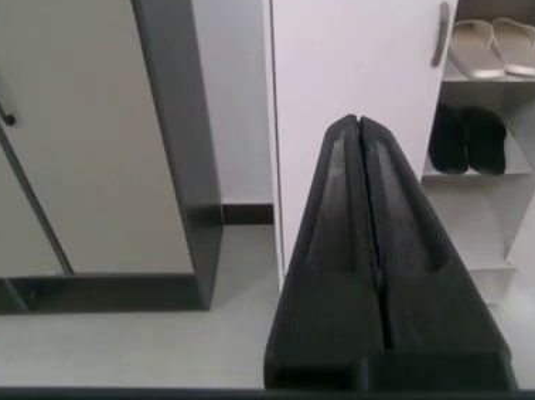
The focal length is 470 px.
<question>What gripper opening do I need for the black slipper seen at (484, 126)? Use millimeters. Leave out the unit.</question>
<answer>72</answer>
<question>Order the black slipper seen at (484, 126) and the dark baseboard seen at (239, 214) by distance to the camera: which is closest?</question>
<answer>black slipper</answer>
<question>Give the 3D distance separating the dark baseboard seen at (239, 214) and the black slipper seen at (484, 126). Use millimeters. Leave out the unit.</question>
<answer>608</answer>
